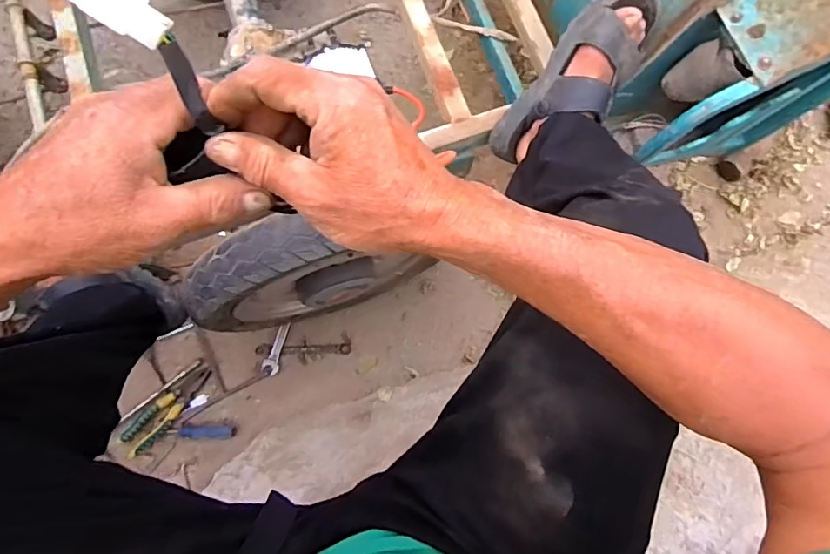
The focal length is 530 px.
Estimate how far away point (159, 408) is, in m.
0.962
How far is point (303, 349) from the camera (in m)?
1.035
